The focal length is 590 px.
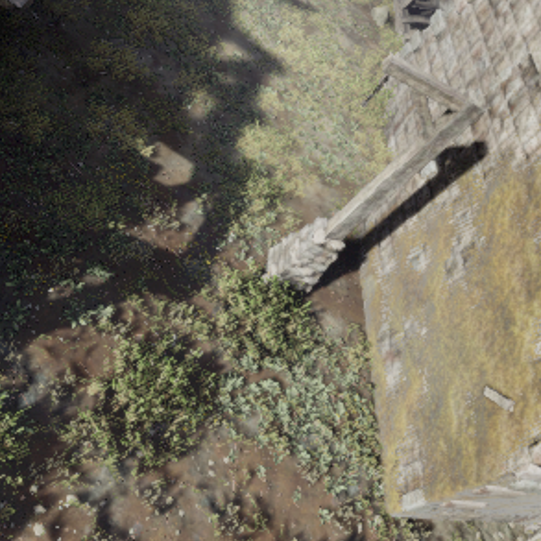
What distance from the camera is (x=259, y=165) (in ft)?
39.9

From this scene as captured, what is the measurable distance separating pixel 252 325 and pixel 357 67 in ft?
31.5

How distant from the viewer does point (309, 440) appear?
9742 mm

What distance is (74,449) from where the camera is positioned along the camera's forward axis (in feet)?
28.1

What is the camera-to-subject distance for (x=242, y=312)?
10.4 metres

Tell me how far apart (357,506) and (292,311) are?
333 centimetres

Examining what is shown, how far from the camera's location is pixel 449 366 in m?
9.02

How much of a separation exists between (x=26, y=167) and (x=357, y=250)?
21.0ft

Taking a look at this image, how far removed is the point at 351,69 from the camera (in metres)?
16.2

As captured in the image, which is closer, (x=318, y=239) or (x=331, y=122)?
(x=318, y=239)

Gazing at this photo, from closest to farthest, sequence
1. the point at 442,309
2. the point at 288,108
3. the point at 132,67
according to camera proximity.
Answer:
the point at 442,309 → the point at 132,67 → the point at 288,108

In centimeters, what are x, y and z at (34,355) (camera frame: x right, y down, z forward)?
(-328, 113, 896)

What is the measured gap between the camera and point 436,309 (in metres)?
9.60

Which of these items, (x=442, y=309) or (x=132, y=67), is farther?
(x=132, y=67)

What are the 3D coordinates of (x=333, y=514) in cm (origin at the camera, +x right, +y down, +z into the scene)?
(99, 354, 915)

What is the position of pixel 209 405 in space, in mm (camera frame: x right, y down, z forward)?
(-865, 1980, 9407)

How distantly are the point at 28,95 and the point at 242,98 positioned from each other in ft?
15.5

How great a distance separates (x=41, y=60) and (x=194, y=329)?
6057 millimetres

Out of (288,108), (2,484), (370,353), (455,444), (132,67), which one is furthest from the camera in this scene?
(288,108)

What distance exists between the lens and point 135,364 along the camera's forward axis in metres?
9.56

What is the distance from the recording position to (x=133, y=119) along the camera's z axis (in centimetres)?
1153

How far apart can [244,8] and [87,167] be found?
24.2 feet

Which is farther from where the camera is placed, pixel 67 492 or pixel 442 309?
pixel 442 309
